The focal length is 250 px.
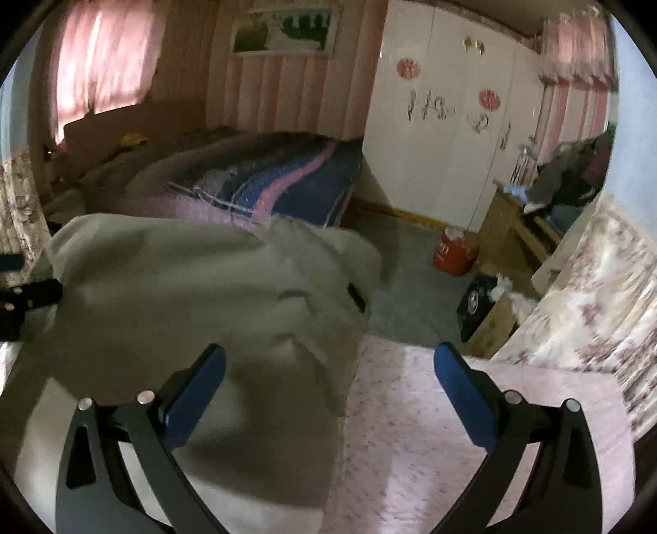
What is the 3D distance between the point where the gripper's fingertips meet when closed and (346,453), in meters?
0.103

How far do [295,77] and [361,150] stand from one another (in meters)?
1.283

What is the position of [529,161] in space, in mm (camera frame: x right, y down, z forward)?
(1873, -1009, 1630)

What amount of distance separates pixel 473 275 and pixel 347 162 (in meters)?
1.274

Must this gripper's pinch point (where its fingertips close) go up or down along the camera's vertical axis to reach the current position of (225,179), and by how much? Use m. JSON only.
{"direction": "up", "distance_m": 0.480}

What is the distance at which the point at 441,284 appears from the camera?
1607mm

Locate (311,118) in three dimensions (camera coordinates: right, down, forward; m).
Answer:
(-0.193, -1.728, 2.513)

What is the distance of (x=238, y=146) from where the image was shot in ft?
5.761

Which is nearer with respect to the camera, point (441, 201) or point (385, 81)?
point (385, 81)

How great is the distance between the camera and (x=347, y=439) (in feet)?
0.535

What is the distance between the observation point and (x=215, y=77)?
7.522 feet

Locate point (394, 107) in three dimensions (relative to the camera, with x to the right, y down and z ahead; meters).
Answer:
(0.564, -1.401, 1.795)

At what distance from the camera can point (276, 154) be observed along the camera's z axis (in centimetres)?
160.6

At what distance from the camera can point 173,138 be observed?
6.362ft

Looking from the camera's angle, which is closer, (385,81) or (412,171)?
(385,81)

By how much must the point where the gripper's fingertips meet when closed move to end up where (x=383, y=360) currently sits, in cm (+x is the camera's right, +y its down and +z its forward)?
(5.3, 5.3, 10.6)

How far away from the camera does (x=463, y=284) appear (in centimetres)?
164.6

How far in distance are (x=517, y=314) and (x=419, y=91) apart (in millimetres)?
1896

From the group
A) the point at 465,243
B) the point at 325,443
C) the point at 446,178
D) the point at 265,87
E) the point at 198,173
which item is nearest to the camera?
the point at 325,443

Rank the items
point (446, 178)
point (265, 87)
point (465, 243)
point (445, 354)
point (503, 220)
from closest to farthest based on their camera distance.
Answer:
1. point (445, 354)
2. point (503, 220)
3. point (465, 243)
4. point (446, 178)
5. point (265, 87)

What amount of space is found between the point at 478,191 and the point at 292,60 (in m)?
2.449

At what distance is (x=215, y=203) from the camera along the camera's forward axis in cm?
103.6

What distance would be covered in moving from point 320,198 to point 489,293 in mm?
971

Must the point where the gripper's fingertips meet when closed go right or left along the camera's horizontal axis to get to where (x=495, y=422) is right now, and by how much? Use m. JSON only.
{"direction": "right", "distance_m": 0.050}

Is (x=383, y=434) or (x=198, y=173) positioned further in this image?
(x=198, y=173)

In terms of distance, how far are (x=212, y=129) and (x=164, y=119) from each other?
0.646 meters

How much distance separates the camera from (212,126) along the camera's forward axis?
266.2 centimetres
